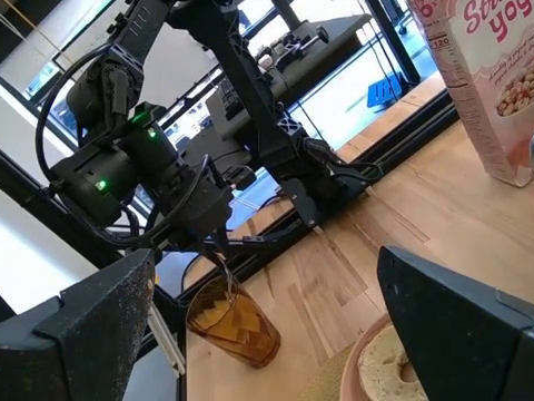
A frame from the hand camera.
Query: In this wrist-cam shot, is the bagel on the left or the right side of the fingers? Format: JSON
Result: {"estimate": "right"}
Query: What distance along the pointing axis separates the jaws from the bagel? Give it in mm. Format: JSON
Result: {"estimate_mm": 188}
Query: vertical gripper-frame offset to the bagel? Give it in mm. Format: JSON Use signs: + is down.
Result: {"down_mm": 218}
